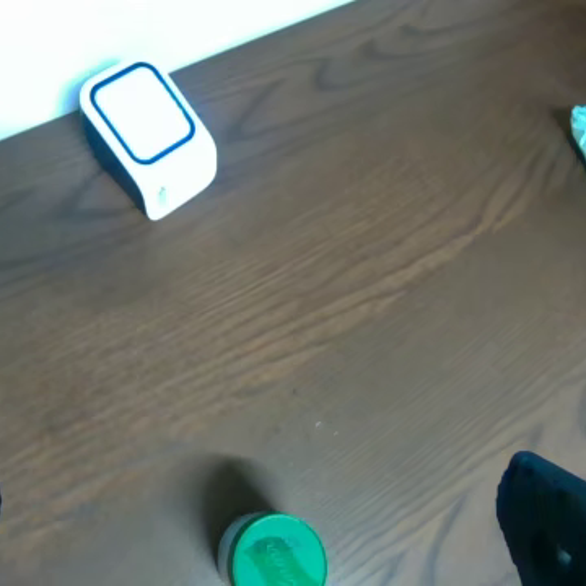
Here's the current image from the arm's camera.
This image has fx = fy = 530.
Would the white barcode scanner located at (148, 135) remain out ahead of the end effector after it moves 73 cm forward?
No.
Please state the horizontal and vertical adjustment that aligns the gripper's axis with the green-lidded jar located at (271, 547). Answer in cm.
Right 2 cm; down 24 cm.
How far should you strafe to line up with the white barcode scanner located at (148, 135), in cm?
Left 9 cm.
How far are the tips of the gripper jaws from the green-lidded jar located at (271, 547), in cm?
Approximately 30 cm.
